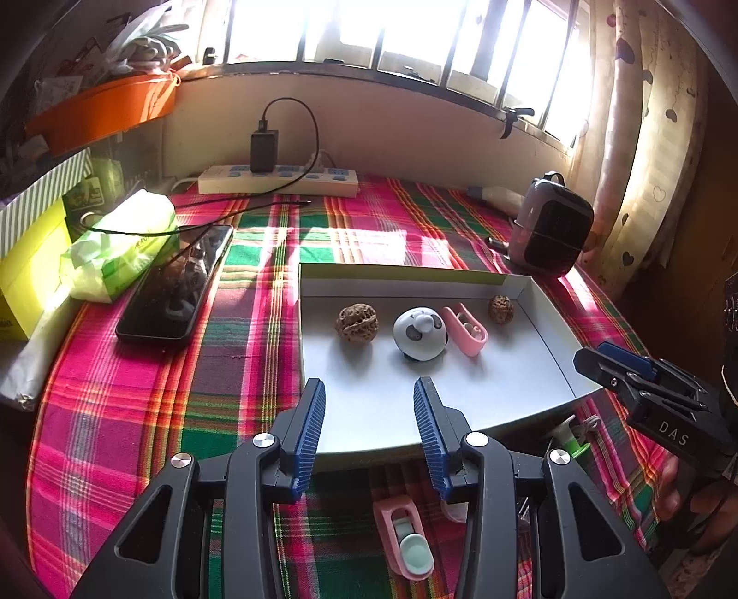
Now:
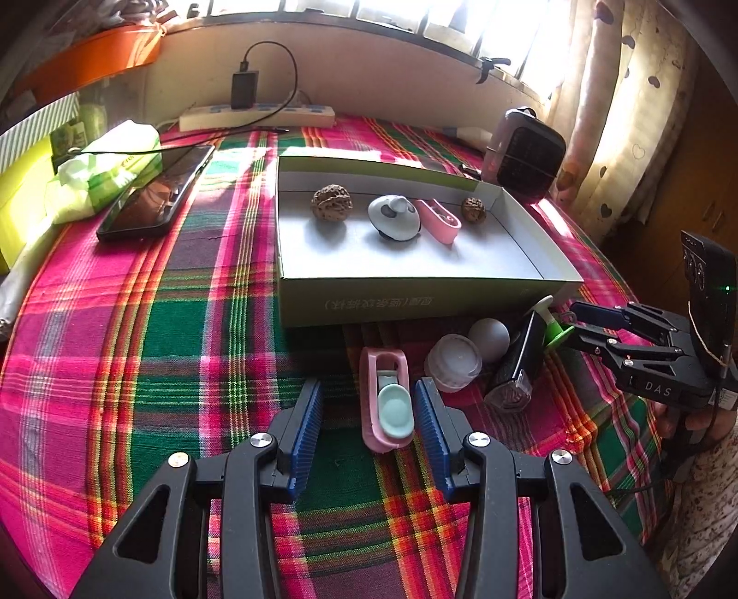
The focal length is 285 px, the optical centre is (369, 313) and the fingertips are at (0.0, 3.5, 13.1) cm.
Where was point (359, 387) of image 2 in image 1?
[379, 531]
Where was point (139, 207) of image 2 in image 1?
[158, 309]
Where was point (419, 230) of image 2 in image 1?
[445, 344]
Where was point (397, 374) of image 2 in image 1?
[415, 525]
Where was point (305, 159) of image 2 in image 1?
[328, 266]
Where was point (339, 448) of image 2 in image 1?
[359, 573]
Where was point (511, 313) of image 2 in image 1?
[530, 431]
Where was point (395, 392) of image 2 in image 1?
[415, 540]
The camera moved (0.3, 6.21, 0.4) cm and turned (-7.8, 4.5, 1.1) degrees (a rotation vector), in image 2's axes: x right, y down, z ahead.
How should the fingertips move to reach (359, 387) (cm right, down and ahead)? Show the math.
Same point in image 1: (379, 531)
Lens distortion: too large to triangulate
Depth by eye ≈ 13.4 cm
Right of the camera = (x - centre x) * depth / focal length = (359 - 369) * 13.4 / 285 = -0.5 cm
Down from the camera = (y - centre y) * depth / focal length = (387 - 313) * 13.4 / 285 = 3.5 cm
Offset = (right, down, depth) - fingertips = (-0.5, 3.5, 13.4) - (0.0, 3.5, 13.1) = (-0.5, 0.0, 0.3) cm
Between the fingers? yes
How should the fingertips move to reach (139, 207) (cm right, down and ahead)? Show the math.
Same point in image 1: (158, 309)
Lens distortion: too large to triangulate
Depth by eye ≈ 16.8 cm
Right of the camera ≈ -19.2 cm
Down from the camera ≈ -8.9 cm
Offset = (right, down, depth) - fingertips = (-19.2, -8.9, 16.8) - (0.0, 3.5, 13.1) = (-19.2, -12.4, 3.7) cm
Between the fingers? no
